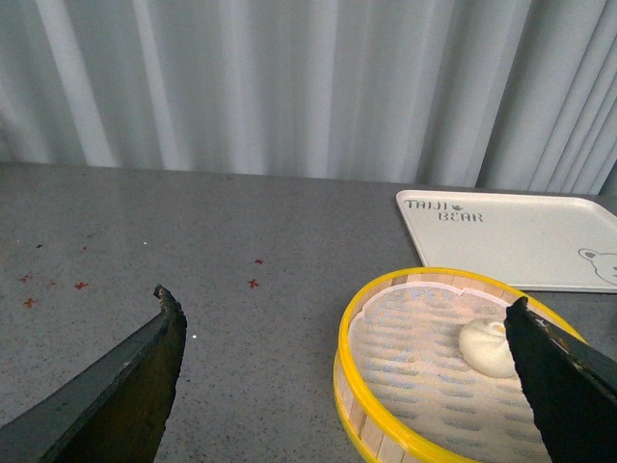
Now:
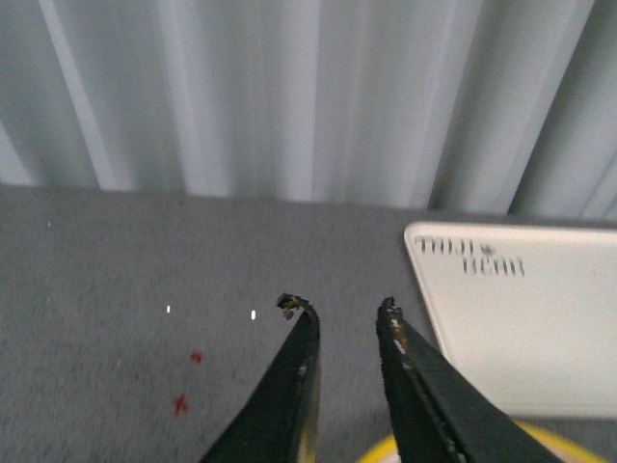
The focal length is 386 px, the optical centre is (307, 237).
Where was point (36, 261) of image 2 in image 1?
[134, 212]
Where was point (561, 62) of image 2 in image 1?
[503, 71]
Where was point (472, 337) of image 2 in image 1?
[442, 254]
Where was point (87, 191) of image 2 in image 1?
[155, 171]
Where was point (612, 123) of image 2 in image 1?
[543, 114]
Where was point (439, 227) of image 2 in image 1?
[422, 193]
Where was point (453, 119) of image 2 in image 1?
[431, 113]
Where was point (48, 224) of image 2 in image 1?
[134, 191]
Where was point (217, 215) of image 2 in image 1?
[256, 186]
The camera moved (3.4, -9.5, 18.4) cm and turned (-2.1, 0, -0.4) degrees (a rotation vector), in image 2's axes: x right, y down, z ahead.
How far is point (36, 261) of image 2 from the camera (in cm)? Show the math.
In image 1: (134, 212)
Lens distortion: small
Without the rotation = (134, 212) rotated by (2.1, 0, 0.4) degrees = (134, 197)
Disparity in x = 134 - 36 = 98 px
Pixels from centre = 134 - 307 = -173 px
Depth = (focal length * move right - pixels from centre * move ahead) / disparity = (386 * 3.4 - (-173) * 18.4) / 98 = (1312.4 - (-3183.2)) / 98 = 4495.6 / 98 = 45.9 cm
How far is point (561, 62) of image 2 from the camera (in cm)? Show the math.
In image 1: (503, 71)
Lens distortion: small
Without the rotation = (503, 71) rotated by (2.1, 0, 0.4) degrees = (507, 55)
Disparity in x = 507 - 561 = -54 px
Pixels from centre = 507 - 307 = 200 px
Depth = (focal length * move right - pixels from centre * move ahead) / disparity = (386 * 3.4 - 200 * 18.4) / (-54) = (1312.4 - 3680) / (-54) = -2367.6 / (-54) = 43.8 cm
